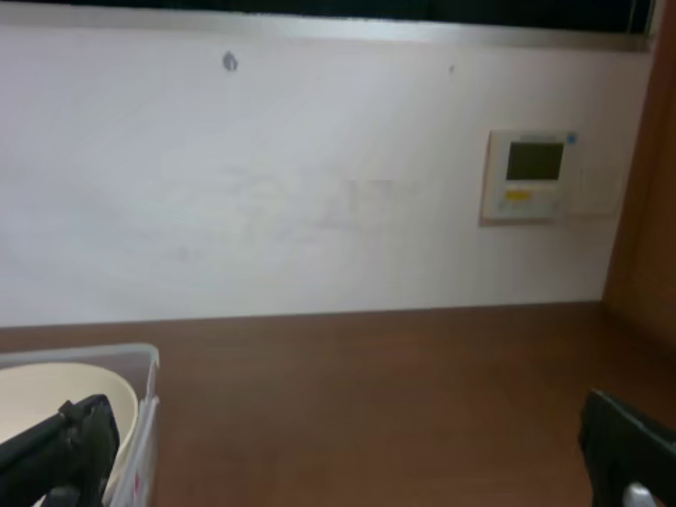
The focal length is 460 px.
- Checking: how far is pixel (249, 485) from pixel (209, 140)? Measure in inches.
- I'd say 15.6 in.
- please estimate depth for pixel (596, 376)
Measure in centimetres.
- It's about 52.6 cm away.
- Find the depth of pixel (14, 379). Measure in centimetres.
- I'd estimate 33.7 cm.
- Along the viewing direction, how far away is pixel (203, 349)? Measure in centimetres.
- 55.8 cm.
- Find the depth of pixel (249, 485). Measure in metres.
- Pixel (249, 485) sits about 0.363 m away.
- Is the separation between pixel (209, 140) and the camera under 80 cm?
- Yes
